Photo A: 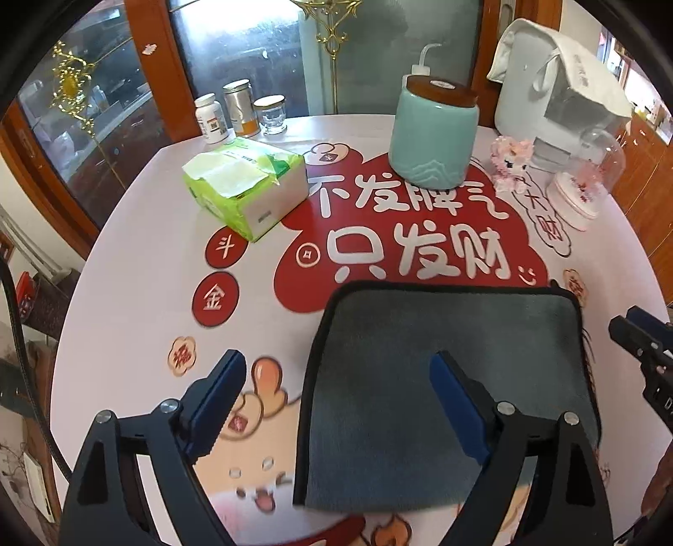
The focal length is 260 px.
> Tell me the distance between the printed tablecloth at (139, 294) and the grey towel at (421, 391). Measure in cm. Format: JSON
{"estimate_cm": 32.8}
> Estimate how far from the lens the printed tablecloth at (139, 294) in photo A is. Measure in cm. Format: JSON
{"estimate_cm": 25.5}
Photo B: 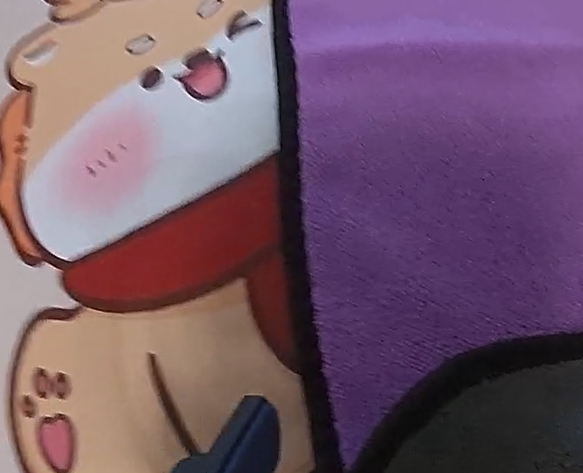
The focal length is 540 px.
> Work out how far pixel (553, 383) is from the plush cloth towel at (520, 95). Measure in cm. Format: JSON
{"estimate_cm": 10.9}
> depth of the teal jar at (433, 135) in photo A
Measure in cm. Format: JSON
{"estimate_cm": 24.3}
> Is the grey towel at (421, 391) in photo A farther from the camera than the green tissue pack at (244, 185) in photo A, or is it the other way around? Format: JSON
{"estimate": "green tissue pack"}
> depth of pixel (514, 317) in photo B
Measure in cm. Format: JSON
{"estimate_cm": 15.6}
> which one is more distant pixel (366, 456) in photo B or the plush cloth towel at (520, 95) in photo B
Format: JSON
{"estimate": "plush cloth towel at (520, 95) in photo B"}
